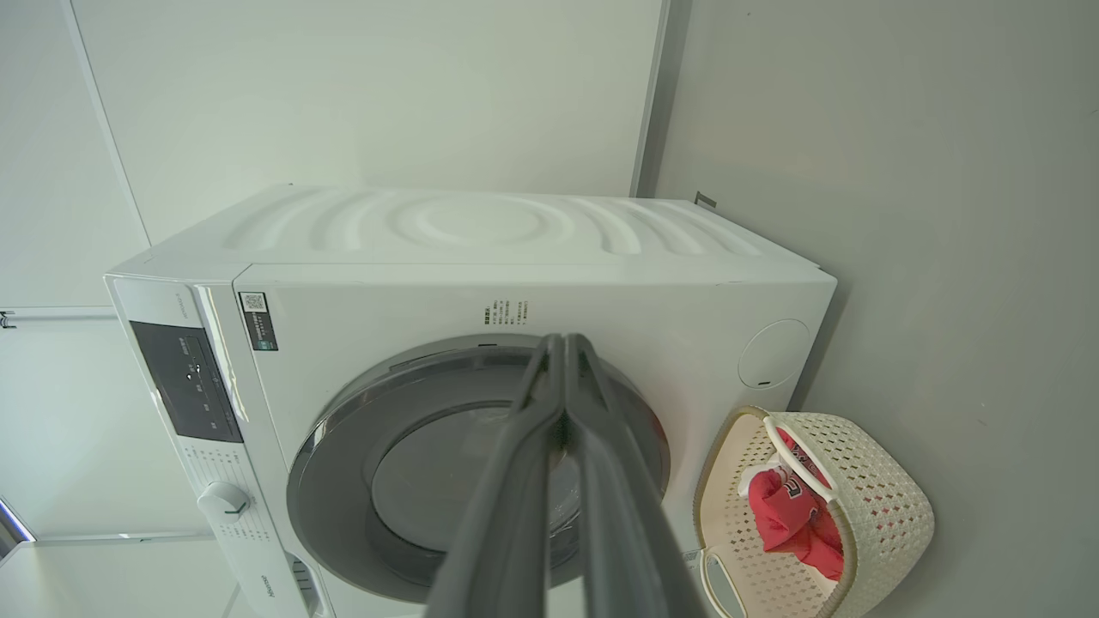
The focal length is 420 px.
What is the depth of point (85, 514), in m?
1.185
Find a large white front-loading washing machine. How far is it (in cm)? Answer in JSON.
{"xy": [337, 316], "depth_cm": 41.5}
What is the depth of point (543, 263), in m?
0.472
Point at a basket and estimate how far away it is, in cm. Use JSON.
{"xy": [879, 507], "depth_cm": 39.7}
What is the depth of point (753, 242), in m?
0.591
